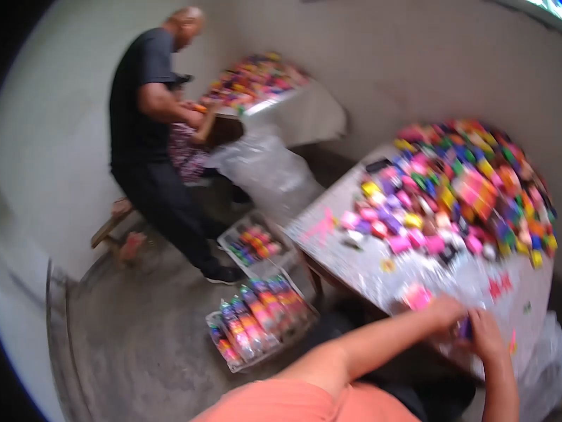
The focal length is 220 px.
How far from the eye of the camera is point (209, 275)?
121.7 cm

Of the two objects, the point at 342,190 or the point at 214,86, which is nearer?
the point at 342,190

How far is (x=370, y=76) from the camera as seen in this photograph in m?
1.098

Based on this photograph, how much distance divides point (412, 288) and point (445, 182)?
40.4 centimetres

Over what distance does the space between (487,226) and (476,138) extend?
39.3 cm

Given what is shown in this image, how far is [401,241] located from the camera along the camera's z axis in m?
0.565

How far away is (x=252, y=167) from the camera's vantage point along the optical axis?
3.861 ft

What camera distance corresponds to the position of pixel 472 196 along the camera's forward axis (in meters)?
0.478

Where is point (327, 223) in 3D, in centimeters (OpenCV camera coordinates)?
(15.1, 4.1, 69.1)

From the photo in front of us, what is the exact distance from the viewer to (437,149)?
2.206 feet

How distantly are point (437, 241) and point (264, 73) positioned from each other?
1.530 meters

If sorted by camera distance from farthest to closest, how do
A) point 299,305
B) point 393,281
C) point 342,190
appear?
1. point 299,305
2. point 342,190
3. point 393,281

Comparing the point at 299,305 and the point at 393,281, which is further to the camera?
the point at 299,305

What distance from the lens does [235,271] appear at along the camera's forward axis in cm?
137.8

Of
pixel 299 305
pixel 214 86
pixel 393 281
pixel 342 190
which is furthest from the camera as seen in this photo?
pixel 214 86

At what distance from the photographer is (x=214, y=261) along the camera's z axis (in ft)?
4.204

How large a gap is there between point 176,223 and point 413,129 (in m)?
1.332

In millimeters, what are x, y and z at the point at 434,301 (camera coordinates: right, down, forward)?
(346, 210, 373)

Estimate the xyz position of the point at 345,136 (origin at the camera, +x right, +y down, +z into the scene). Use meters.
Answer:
(0.432, -0.512, 1.378)

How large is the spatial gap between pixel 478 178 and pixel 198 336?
63.25 inches

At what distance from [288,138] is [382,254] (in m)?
1.045

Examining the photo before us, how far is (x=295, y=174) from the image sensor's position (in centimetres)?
126.2
